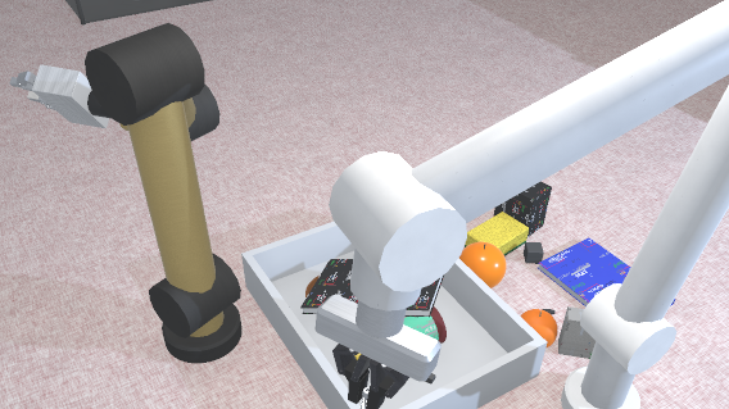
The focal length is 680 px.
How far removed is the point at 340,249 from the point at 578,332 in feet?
1.416

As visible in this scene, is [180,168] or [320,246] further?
[320,246]

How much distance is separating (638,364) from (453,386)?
23.7cm

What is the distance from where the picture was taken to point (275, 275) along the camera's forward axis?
115.6 centimetres

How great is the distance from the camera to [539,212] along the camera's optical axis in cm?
125.3

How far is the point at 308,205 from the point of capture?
1.340 metres

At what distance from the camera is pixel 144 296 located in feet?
3.718

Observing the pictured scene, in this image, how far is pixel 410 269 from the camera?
1.729 feet

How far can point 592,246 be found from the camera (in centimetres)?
122.9

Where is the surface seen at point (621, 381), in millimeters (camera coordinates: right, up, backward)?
(340, -234, -875)

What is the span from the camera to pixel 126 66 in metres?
0.745

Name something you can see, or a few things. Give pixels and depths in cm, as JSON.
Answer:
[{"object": "sponge", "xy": [499, 233], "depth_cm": 121.9}]

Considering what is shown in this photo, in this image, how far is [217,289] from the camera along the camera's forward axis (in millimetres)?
986

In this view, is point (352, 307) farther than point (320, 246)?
No

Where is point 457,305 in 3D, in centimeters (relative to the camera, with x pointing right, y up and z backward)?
(15.4, -16.9, -111.8)

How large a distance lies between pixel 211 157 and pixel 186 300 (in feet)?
1.893

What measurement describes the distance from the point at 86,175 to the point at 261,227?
1.337 feet
